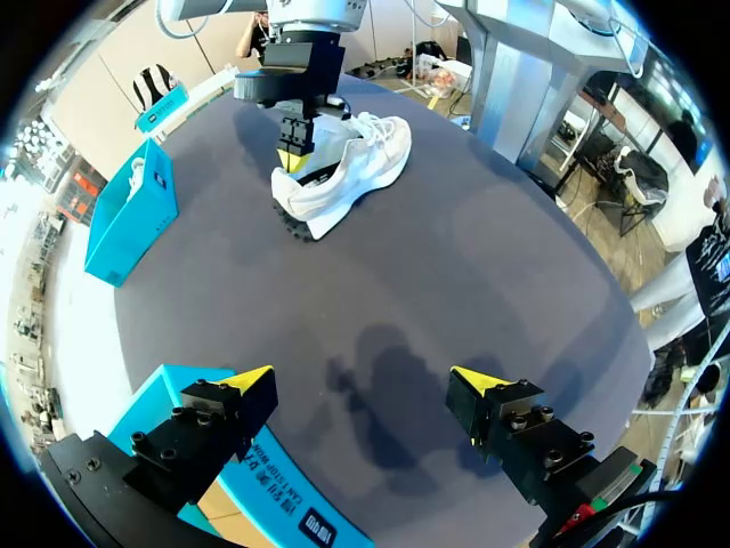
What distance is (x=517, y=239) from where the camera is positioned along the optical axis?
337 millimetres

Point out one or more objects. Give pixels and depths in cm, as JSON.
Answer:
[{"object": "sneaker", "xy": [355, 160], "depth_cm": 31.0}]

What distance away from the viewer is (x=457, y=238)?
34.9cm

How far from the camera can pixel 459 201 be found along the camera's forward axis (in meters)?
0.370

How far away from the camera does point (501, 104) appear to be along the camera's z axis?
49.7 cm

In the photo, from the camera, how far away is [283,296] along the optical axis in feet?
1.142

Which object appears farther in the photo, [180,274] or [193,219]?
[193,219]

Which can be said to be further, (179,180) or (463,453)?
(179,180)

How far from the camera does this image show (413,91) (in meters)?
1.723

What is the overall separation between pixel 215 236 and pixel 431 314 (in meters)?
0.415

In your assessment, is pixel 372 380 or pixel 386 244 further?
pixel 386 244

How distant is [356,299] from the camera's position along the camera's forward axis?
334mm

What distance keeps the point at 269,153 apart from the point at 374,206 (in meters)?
0.298

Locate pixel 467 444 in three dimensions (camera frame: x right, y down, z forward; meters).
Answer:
(0.141, 0.224, 0.249)

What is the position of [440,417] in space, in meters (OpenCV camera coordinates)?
(0.102, 0.181, 0.268)

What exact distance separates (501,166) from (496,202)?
0.348ft

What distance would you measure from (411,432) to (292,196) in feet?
1.132

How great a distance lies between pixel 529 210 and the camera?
0.351 m
